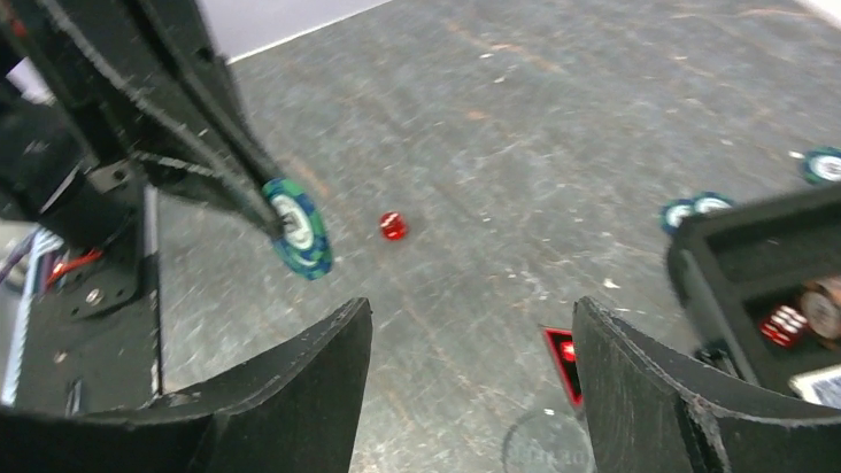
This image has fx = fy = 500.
1. Is the width of the red die located at x=785, y=325 above 55 mm? Yes or no?
No
2. Give me the depth of the red die located at x=785, y=325. (Unit: mm) Just the number.
291
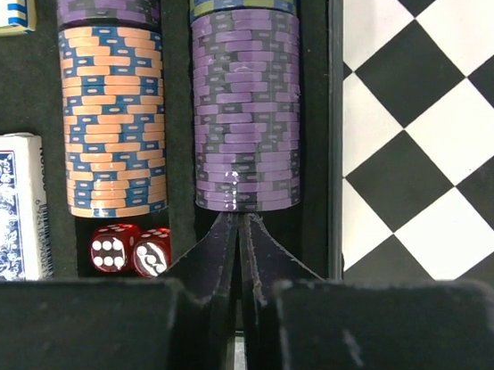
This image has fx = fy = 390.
3. Give me the depth of the red die located at x=117, y=237. (Unit: mm) Just the number.
162
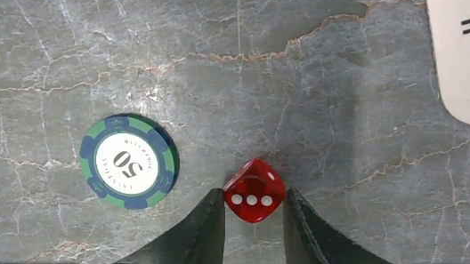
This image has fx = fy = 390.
4. Give me the depth of the red die located at x=255, y=188. (Unit: mm) Just the number.
143
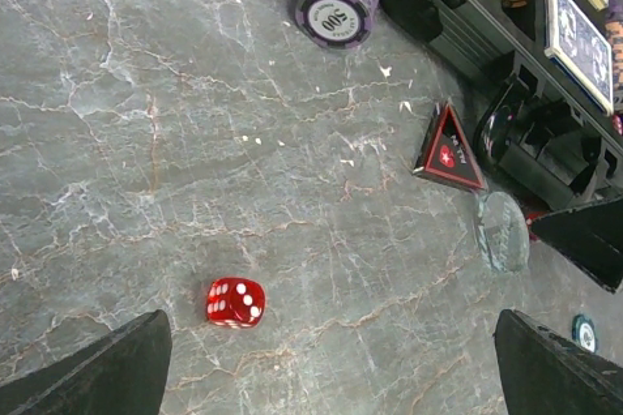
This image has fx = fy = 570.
5. Give me the depth of the red triangular marker. (Unit: mm) Just the number.
357
